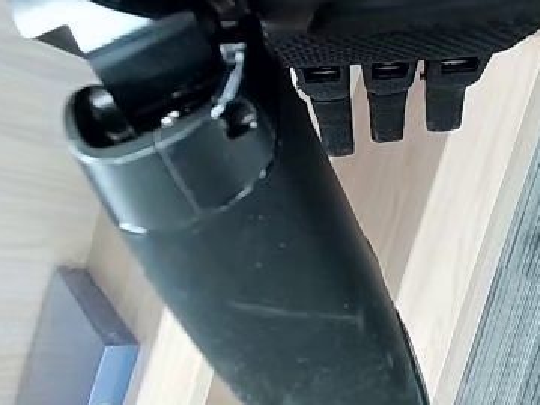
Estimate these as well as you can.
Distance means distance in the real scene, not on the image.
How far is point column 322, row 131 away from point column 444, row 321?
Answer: 56.2 cm
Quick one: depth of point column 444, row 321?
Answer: 62.3 cm
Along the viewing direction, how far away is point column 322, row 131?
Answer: 14.8 cm
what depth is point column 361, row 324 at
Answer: 8.7 cm
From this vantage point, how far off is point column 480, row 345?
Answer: 64.7 cm
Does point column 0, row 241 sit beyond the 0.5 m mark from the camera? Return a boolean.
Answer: true
